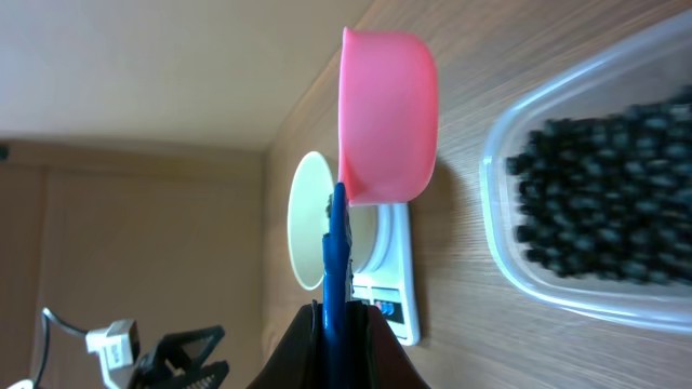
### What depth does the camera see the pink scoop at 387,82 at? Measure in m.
Approx. 0.127 m.

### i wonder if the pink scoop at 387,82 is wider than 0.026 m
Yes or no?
Yes.

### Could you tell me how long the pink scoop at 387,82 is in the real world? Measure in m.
Approx. 0.066 m.

